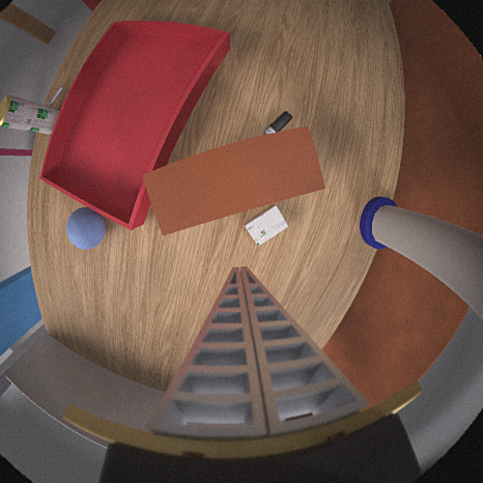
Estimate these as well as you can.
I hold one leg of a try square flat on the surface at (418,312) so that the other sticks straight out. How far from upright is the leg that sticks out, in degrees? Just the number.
90

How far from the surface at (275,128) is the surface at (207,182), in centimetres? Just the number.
15

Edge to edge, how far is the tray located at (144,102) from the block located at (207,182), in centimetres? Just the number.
2

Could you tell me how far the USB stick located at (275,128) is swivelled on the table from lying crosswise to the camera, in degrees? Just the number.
47

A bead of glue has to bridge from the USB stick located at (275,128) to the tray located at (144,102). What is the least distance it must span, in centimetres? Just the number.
11

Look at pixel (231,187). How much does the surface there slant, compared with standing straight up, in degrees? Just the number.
90

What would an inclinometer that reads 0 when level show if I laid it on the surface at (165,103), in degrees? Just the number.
0

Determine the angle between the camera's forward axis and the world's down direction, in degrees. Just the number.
17

